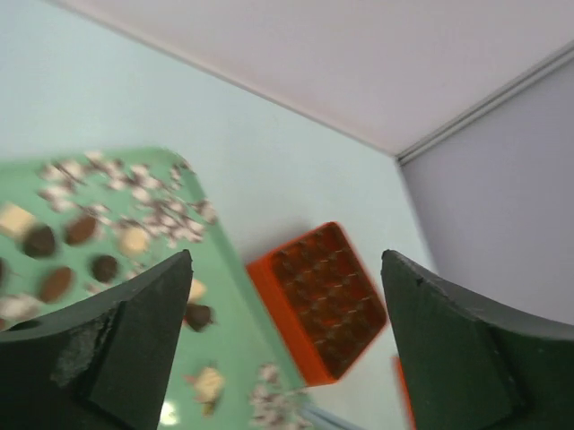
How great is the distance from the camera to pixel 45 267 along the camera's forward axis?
328mm

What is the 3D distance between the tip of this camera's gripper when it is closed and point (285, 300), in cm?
29.2

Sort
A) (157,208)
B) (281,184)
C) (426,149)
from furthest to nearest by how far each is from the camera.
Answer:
(426,149), (281,184), (157,208)

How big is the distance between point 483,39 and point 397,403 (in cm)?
67.8

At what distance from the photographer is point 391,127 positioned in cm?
87.3

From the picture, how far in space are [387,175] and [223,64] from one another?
493mm

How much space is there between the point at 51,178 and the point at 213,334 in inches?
9.65

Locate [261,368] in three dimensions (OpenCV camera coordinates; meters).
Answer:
(-0.035, 0.186, 0.430)

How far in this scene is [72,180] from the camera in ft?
1.25

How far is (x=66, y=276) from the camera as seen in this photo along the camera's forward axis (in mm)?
328

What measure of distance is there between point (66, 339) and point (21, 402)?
0.037ft

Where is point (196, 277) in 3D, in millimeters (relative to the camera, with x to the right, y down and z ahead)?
(-114, 73, 427)

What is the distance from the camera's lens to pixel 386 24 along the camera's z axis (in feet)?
1.98

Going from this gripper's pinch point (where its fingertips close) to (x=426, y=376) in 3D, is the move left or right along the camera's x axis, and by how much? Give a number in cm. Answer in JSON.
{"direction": "right", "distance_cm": 4.2}

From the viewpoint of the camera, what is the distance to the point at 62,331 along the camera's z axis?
0.07m

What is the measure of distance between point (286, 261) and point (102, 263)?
22.7 cm

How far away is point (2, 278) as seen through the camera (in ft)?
0.98

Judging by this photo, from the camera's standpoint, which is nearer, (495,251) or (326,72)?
(326,72)

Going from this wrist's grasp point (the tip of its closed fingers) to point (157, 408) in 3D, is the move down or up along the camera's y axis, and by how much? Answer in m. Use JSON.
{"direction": "down", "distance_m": 0.043}

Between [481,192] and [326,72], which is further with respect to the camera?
[481,192]

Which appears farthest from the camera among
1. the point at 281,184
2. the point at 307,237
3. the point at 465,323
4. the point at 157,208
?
the point at 281,184

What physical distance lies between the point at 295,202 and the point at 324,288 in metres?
0.18

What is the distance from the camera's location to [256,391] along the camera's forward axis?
1.356 feet

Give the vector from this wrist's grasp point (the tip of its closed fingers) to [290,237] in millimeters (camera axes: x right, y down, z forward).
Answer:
(2, 15, 422)

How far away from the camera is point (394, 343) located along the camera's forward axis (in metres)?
0.62

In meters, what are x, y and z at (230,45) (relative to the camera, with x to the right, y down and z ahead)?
(-0.102, -0.297, 0.599)

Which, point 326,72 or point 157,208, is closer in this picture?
point 157,208
